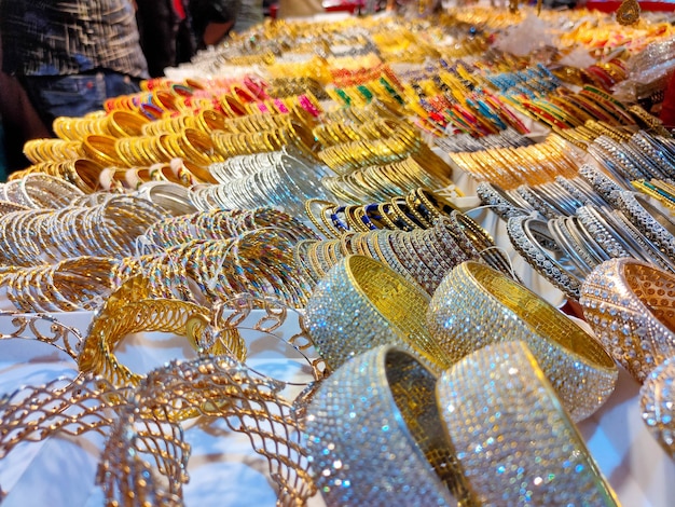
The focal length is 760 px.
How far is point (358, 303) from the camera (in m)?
0.261
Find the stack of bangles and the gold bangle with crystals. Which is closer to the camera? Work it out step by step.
Stack of bangles: at (408, 250), depth ~ 33.8 cm
Gold bangle with crystals: at (522, 319), depth ~ 25.0 cm
Depths: 25.0 < 33.8
Closer: gold bangle with crystals
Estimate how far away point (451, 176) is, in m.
0.507
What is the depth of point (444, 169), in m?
0.506
